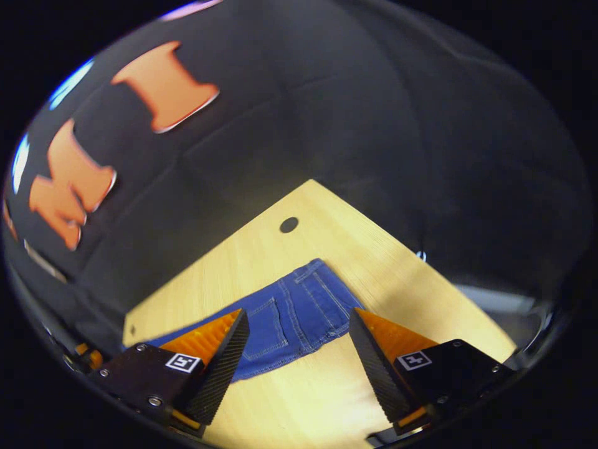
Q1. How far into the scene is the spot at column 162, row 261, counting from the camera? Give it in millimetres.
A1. 468

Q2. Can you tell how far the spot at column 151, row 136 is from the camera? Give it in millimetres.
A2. 289

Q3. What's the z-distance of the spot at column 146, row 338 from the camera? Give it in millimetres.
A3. 356

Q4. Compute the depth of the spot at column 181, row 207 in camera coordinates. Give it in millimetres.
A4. 422

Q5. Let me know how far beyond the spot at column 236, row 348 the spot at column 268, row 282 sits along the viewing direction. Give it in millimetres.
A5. 253

